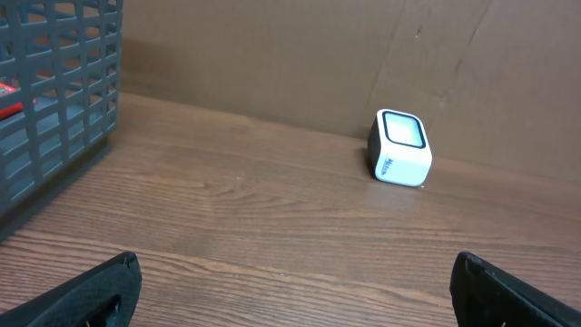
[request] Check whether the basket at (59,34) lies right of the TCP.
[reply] No.
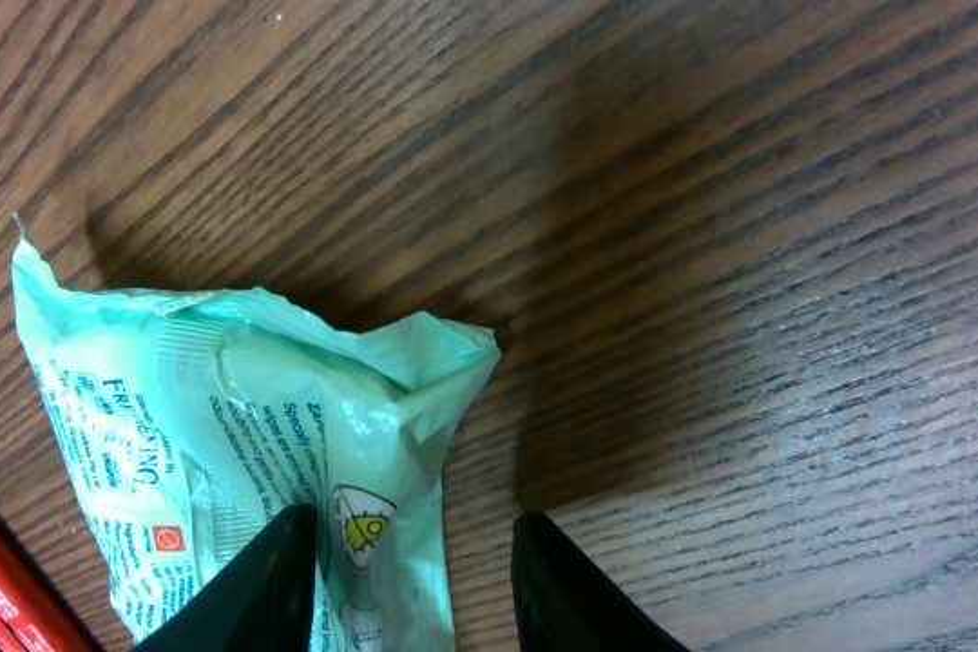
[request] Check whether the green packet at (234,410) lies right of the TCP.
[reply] No.
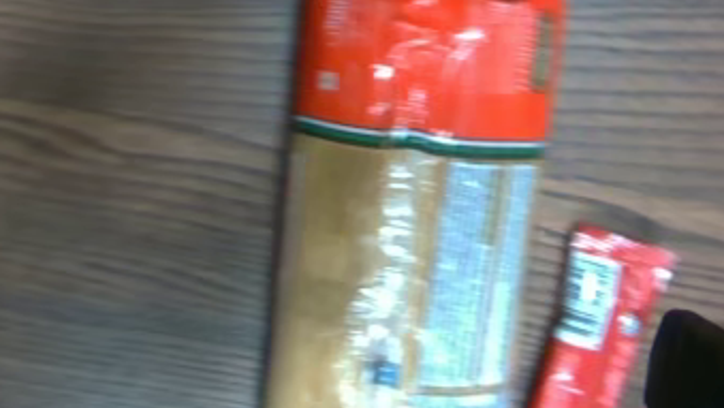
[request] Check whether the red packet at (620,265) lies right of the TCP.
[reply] Yes.
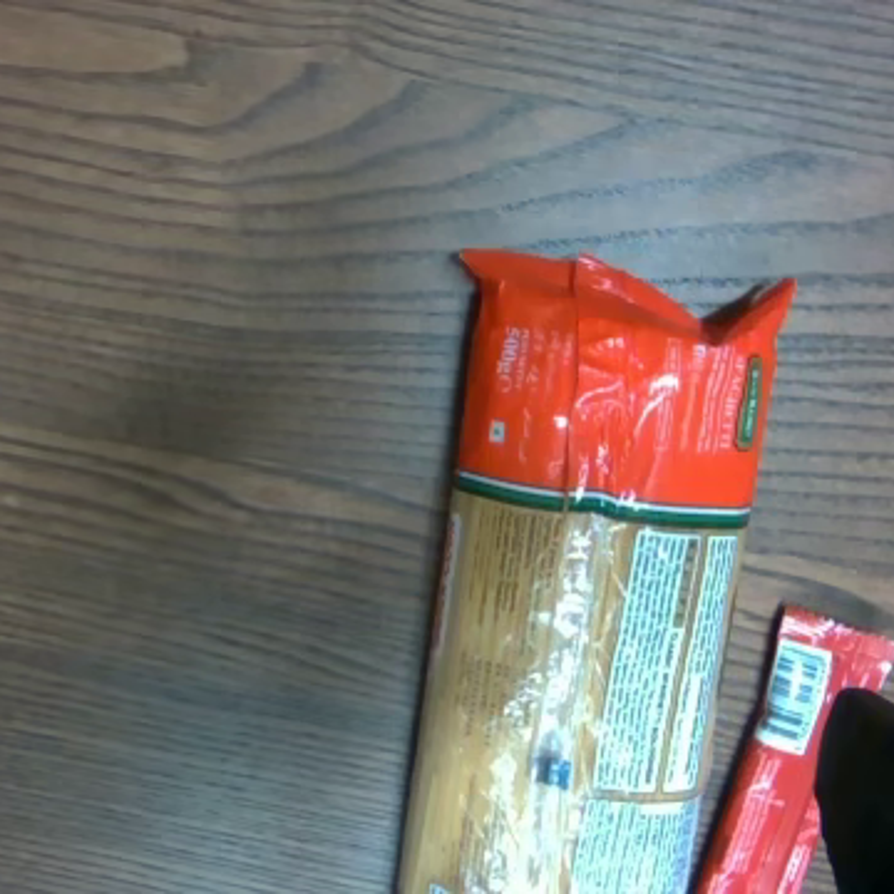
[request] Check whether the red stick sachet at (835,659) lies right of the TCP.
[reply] Yes.
